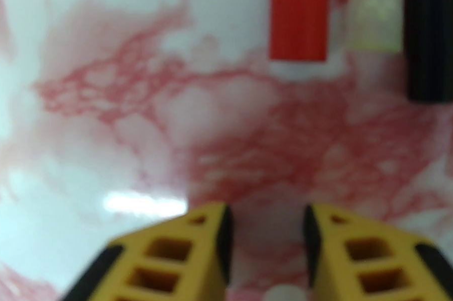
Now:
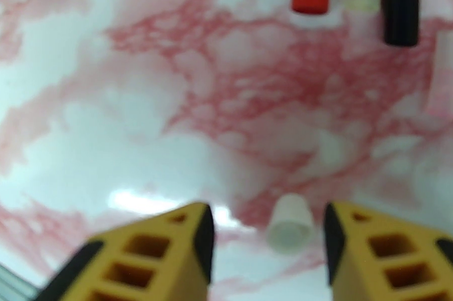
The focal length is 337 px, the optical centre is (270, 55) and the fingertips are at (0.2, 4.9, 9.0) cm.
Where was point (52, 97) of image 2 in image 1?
out of view
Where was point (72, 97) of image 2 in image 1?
[14, 164]
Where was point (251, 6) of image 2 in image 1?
[212, 51]
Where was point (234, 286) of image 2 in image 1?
out of view
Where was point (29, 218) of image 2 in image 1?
[5, 279]
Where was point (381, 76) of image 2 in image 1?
[400, 142]
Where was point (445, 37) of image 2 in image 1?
out of view
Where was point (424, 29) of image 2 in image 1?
out of view
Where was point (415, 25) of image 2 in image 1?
out of view
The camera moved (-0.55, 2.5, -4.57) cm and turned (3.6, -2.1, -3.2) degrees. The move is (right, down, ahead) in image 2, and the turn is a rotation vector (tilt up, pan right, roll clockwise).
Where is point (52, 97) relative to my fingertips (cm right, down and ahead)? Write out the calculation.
Same point in image 1: out of view, so can't triangulate
Estimated depth: about 15.1 cm
Right of the camera: about -11.8 cm
Down from the camera: about 2.3 cm
From the fingertips = (right, down, depth) - fingertips = (-11.8, 2.3, 15.1) - (0.2, 4.9, 9.0) = (-12.0, -2.6, 6.1) cm
Would closing now pinch that exact spot? no
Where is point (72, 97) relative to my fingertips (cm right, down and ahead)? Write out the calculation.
Same point in image 1: (14, 164)
Lens distortion: too large to triangulate
Estimated depth: about 14.9 cm
Right of the camera: about -10.2 cm
Down from the camera: about 2.2 cm
From the fingertips = (right, down, depth) - fingertips = (-10.2, 2.2, 14.9) - (0.2, 4.9, 9.0) = (-10.4, -2.7, 5.9) cm
Would closing now pinch that exact spot? no
